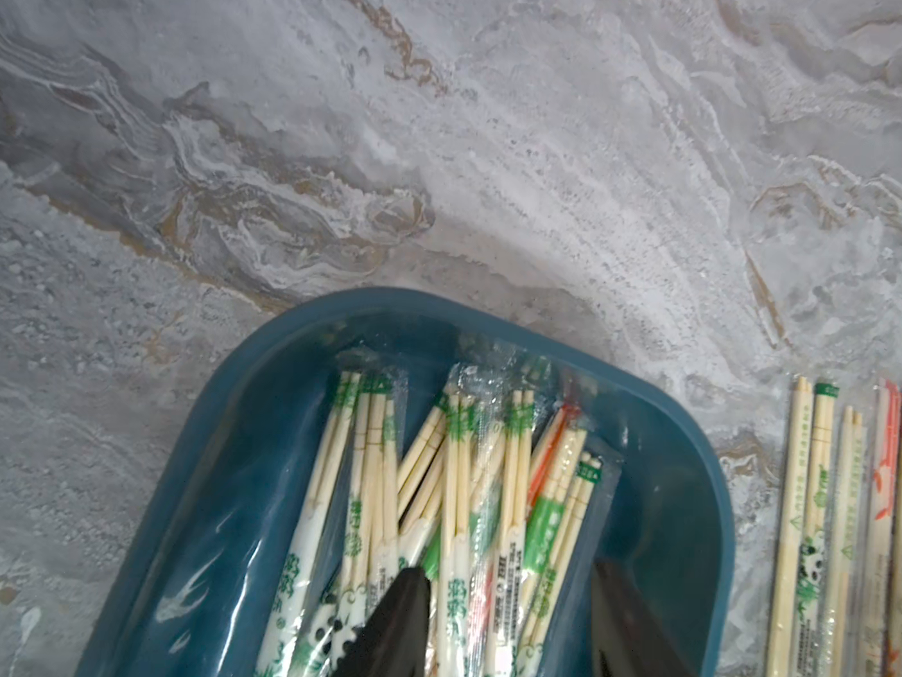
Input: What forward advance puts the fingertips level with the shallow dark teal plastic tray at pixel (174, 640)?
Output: 0.8 in more.
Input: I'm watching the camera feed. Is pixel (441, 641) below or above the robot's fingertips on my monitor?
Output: In the picture, pixel (441, 641) is below the robot's fingertips.
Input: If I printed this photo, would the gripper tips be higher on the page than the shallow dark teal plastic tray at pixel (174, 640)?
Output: Yes.
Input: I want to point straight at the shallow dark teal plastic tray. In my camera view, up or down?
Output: Shift down.
